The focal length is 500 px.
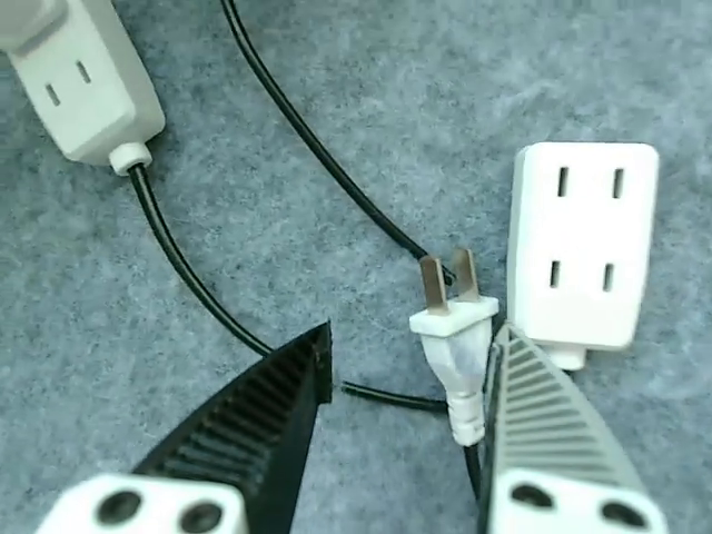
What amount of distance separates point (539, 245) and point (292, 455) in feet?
0.252

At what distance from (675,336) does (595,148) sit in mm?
56

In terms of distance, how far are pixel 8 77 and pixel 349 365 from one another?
14.1 cm

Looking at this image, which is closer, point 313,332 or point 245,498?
point 245,498

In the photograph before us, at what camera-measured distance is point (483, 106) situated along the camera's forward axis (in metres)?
0.137

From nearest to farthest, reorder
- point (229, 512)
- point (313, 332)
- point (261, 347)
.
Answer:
point (229, 512)
point (313, 332)
point (261, 347)

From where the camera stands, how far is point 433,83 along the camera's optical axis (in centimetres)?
13.9

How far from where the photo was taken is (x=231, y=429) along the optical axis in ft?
0.299

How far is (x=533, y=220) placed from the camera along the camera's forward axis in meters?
0.126

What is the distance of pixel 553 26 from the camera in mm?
133

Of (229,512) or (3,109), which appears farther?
(3,109)

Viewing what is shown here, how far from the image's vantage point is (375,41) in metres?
0.141

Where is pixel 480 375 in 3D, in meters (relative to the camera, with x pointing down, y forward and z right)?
(0.028, 0.133, 0.033)

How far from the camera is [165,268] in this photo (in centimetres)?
15.6

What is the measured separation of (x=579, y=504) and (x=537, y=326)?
2.57 inches

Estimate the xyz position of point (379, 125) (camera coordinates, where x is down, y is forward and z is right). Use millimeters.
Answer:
(-40, 142, 7)

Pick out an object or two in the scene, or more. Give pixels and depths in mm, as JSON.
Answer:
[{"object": "loose plug", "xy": [455, 335], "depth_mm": 127}, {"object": "white outlet block", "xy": [584, 238], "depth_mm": 123}, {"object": "carpet", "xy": [478, 67], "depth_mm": 137}]

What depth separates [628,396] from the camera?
0.451 ft
